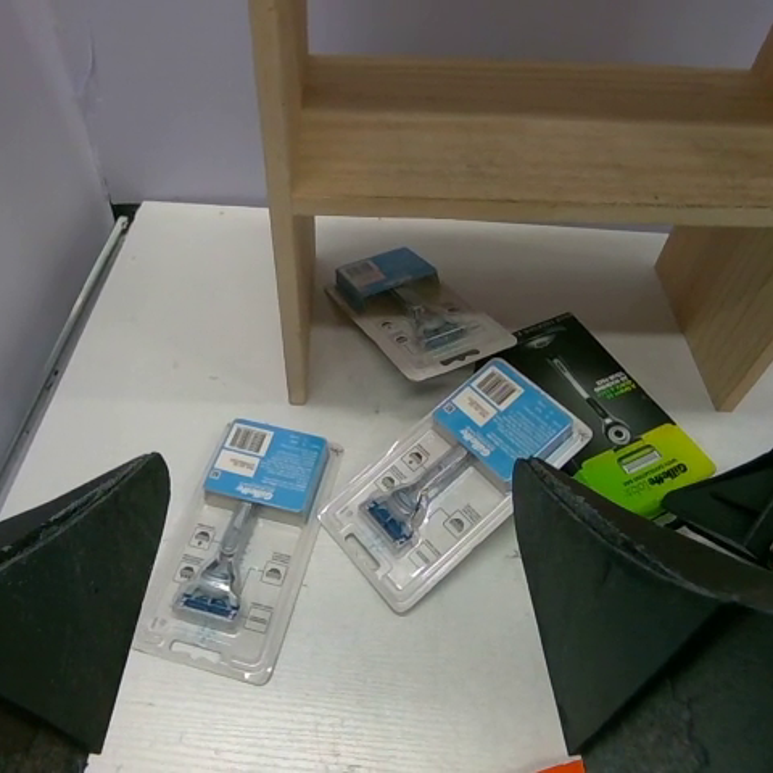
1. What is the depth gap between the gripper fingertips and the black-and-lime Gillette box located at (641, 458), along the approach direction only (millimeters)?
183 millimeters
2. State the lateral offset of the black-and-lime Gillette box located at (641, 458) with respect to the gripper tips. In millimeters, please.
Right: 210 millimeters
